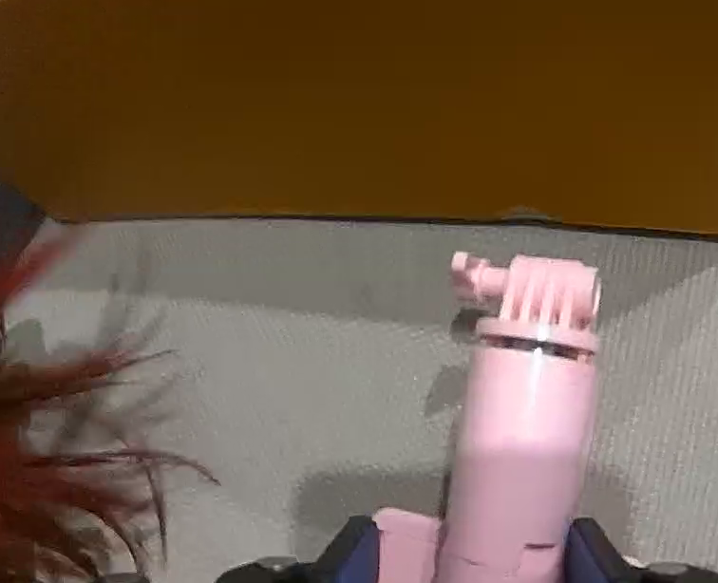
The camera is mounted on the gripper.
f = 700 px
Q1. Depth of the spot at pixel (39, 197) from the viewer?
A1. 297 millimeters

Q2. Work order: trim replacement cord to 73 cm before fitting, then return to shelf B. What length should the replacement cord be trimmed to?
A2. 73 cm

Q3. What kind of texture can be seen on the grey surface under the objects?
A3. fine ribbed lines

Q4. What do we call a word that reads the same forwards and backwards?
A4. A word that reads the same both ways is called a palindrome.

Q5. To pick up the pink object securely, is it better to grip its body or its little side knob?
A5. Body

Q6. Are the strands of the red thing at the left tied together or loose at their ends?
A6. loose and splayed out

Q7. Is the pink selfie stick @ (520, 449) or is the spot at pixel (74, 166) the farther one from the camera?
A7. the spot at pixel (74, 166)

